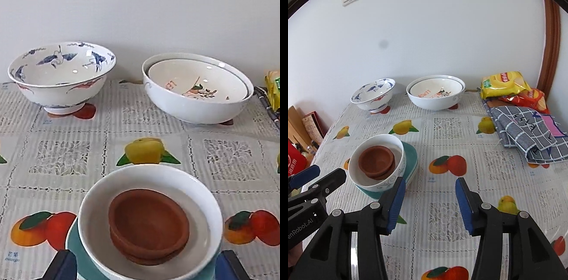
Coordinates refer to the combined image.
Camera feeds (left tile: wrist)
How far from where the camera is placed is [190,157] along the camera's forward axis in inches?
15.20

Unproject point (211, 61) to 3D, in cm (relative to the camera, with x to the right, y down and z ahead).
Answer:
(14.3, -16.3, 52.5)

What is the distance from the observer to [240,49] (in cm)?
55.1

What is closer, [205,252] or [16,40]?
[205,252]

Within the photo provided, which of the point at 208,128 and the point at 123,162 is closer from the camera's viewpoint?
the point at 123,162

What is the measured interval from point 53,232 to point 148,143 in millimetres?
184

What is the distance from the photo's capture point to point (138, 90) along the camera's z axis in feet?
1.74

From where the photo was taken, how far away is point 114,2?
1.564 ft

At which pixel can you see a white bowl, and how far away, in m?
(208, 219), 0.228 m

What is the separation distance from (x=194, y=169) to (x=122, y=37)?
309mm

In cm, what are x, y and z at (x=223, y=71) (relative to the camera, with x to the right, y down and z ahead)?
(16.2, -13.9, 51.1)

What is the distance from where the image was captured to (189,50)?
1.799 ft

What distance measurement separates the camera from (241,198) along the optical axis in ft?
1.10

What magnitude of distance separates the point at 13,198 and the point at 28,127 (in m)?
0.14

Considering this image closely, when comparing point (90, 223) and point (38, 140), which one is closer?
point (90, 223)

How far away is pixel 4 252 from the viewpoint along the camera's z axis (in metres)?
0.25

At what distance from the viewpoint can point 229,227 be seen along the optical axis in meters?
0.30

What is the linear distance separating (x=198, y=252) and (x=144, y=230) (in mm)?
50

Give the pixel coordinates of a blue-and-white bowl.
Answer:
[62,80]
